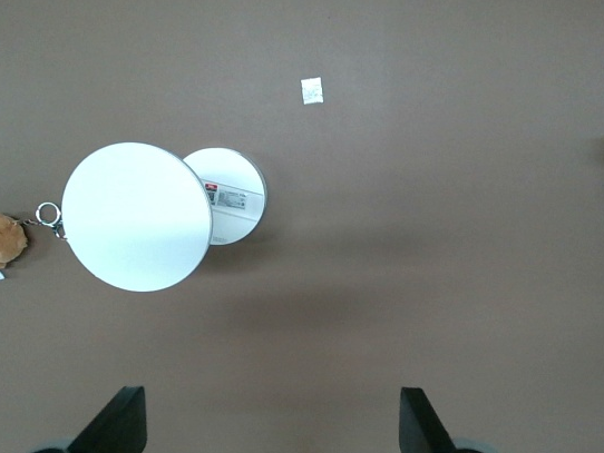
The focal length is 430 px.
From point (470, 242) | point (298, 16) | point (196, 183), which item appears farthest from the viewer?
point (470, 242)

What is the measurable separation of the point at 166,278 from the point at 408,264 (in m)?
0.338

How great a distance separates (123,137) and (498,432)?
2.146 ft

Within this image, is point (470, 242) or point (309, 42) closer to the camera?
point (309, 42)

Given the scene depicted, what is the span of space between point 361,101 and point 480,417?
47.0 centimetres

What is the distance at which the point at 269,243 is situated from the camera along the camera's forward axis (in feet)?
1.846

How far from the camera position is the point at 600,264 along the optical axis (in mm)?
571

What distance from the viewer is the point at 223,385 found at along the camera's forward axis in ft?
1.957

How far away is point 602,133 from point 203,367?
60.4 centimetres

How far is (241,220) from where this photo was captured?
20.73 inches

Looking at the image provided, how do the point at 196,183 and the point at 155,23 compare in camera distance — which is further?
the point at 155,23

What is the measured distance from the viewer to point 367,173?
547 mm

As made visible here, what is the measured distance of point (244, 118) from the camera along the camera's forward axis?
0.534 m

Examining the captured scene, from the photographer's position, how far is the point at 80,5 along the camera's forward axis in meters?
0.510

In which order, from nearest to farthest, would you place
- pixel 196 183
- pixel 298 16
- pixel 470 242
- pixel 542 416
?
pixel 196 183 → pixel 298 16 → pixel 470 242 → pixel 542 416

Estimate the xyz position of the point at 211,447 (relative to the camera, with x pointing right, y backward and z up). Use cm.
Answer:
(-13.1, -61.3, -32.0)

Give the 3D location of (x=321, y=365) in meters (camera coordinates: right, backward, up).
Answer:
(0.027, -0.592, -0.192)

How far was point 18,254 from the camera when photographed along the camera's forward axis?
54.5cm

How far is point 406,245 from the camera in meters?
0.564

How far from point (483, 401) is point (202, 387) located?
0.396m

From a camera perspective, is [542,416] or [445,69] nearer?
[445,69]

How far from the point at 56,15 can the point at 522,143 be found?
58.8cm

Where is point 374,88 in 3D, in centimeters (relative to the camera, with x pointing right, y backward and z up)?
(8.9, -53.0, 16.9)
